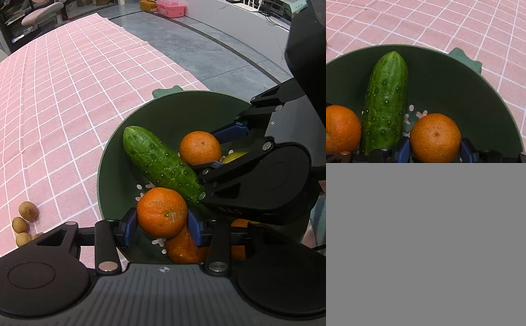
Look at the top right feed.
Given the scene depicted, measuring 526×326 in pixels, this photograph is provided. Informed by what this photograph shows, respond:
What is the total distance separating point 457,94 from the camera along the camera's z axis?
160 mm

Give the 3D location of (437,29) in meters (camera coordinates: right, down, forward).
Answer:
(0.019, -0.089, 0.300)

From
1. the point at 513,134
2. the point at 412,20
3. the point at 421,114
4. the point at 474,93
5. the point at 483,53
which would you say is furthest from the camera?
the point at 412,20

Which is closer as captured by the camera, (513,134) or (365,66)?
(513,134)

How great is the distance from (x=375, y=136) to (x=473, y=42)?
22.1 centimetres

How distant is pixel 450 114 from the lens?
0.174 meters

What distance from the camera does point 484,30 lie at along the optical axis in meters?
0.309

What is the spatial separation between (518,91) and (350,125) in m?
0.218

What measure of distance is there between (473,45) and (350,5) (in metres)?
0.265

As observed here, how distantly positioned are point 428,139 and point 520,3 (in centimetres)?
44.2

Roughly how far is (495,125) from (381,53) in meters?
0.114

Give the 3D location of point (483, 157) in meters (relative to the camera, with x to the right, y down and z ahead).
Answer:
(0.033, 0.043, 0.095)

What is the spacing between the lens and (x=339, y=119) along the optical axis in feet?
0.403

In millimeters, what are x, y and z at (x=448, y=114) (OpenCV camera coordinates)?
(22, 32, 175)

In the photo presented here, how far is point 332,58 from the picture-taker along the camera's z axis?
0.254 metres

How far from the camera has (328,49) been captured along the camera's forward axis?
264 mm

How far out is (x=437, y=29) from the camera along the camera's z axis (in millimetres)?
300

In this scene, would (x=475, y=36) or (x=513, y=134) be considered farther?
(x=475, y=36)

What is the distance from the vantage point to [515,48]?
288mm

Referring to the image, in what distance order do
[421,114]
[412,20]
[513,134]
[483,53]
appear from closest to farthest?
[513,134]
[421,114]
[483,53]
[412,20]

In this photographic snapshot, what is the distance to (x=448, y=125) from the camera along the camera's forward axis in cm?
13.7

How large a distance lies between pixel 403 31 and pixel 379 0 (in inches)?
4.99

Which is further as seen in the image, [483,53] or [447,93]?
[483,53]
